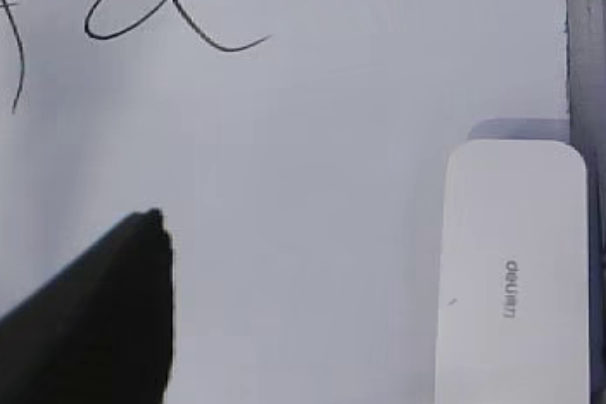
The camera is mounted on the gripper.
In the left-right direction, the white eraser at (515, 297) is displaced from the claw by 2.2 inches right.
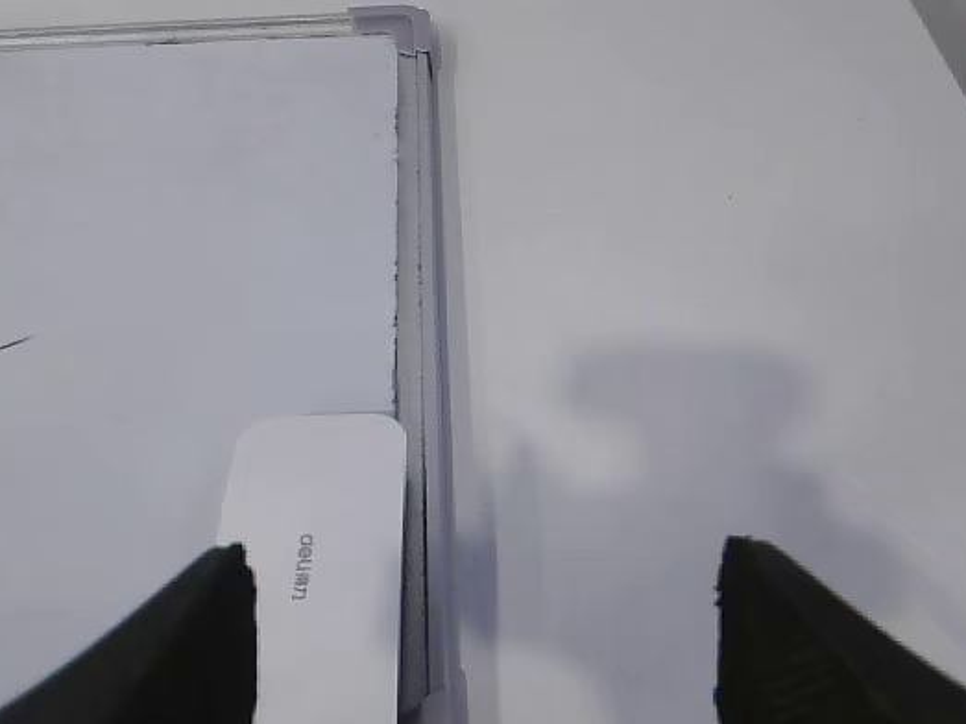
In the left-right direction, the white eraser is displaced from the claw by 1.8 inches left.
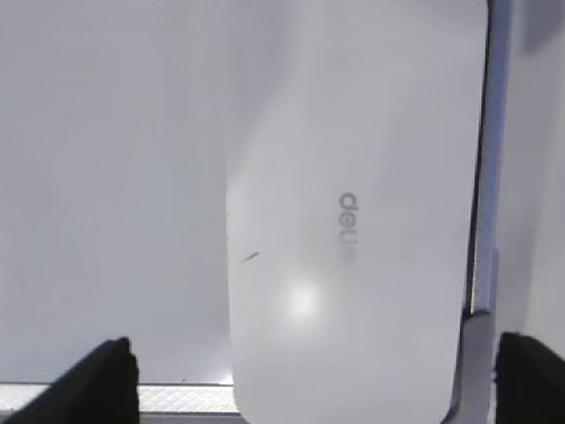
In the left-right direction, the eraser at (350, 201) is displaced from the claw by 0.4 inches right.
